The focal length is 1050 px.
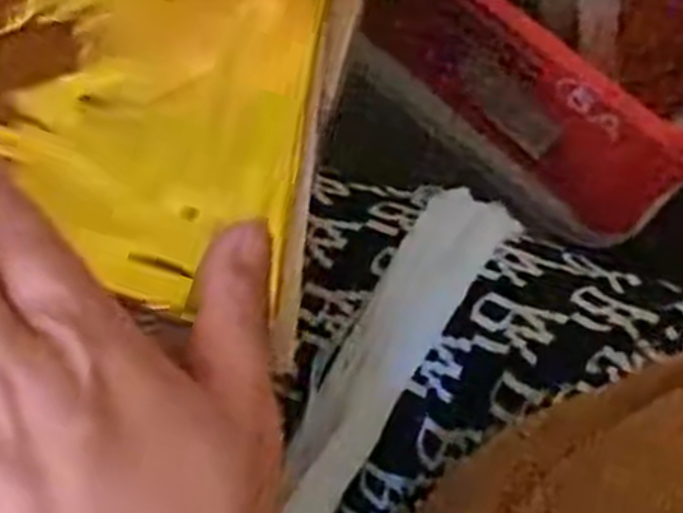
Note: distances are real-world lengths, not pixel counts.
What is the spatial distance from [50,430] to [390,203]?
1.178 ft

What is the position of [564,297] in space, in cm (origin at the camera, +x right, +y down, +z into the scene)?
(10.4, 1.9, 51.2)

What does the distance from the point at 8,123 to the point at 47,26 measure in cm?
3.2

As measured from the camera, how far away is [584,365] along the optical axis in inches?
19.13

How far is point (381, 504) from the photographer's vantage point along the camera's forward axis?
20.27 inches

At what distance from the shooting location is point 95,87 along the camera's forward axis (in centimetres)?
29.6

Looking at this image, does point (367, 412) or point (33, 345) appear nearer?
point (33, 345)

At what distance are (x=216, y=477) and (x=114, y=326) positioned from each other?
1.71 inches

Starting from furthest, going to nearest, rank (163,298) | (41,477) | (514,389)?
(514,389) > (163,298) > (41,477)

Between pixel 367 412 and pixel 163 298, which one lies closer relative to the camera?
pixel 163 298

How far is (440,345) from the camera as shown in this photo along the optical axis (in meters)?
0.51

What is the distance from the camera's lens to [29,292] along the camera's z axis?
24.9 centimetres

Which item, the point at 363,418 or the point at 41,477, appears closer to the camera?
the point at 41,477

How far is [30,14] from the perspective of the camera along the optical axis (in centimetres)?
29.5

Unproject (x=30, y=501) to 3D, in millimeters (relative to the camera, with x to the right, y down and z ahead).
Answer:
(-68, 53, 229)

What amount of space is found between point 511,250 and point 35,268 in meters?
0.33

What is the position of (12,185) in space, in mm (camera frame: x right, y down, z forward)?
(-88, -19, 274)

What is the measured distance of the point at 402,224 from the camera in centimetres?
55.6

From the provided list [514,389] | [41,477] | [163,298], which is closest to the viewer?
[41,477]

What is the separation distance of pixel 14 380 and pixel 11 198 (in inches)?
2.12

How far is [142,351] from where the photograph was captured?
25.0cm

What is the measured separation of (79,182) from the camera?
284mm

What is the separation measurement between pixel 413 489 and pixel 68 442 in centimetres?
28.3
